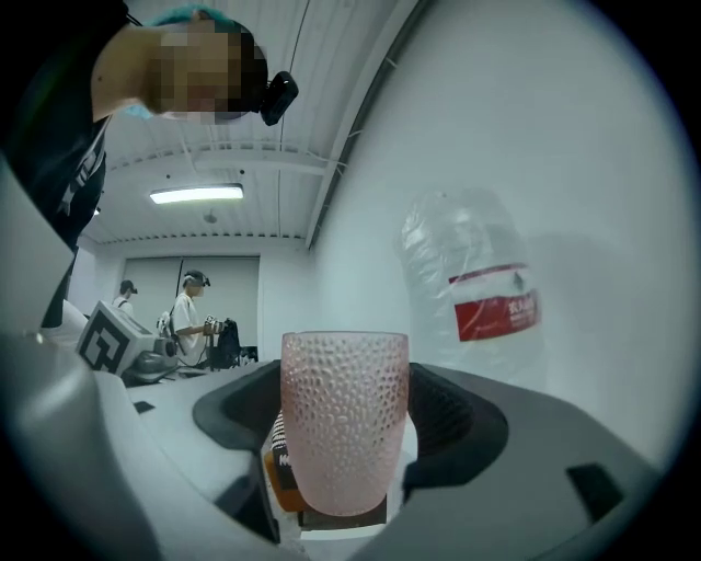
deeper of the cup and the surface at (375,292): the surface at (375,292)
